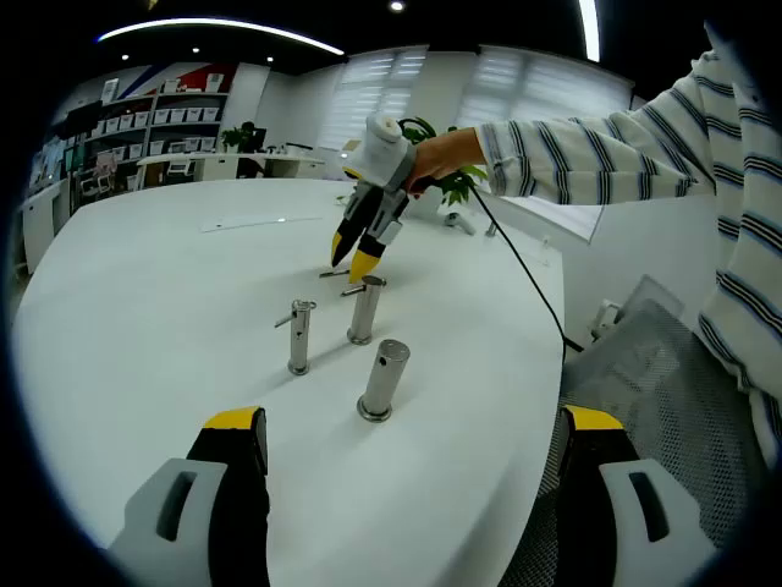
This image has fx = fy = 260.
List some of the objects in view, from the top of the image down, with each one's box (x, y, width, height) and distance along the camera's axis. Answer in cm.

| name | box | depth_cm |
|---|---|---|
| white window blind | [318, 48, 108, 101] | 256.3 |
| metal cylinder post | [347, 275, 38, 70] | 24.0 |
| metal cylinder post | [357, 339, 54, 83] | 17.1 |

